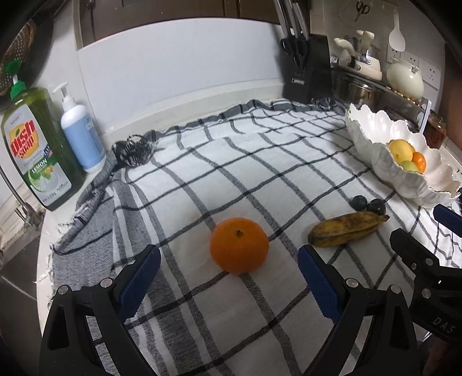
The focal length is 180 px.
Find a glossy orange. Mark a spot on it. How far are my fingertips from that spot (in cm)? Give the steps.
Where the fingertips would meet: pixel (228, 242), depth ≈ 13.1 cm
Glossy orange: pixel (239, 244), depth ≈ 12.6 cm
Ahead = object depth − fingertip depth = 12.6 − 13.1 = -0.5 cm
Right of the fingertips ≈ 0.8 cm
Down from the fingertips ≈ 0.0 cm
Total distance = √(ahead² + right² + down²) = √((-0.5)² + 0.8² + 0.0²) = 0.9 cm
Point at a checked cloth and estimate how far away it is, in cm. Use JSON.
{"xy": [283, 165], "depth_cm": 24.0}
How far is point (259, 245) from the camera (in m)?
0.130
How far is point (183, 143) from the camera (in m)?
0.287
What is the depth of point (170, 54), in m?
0.272
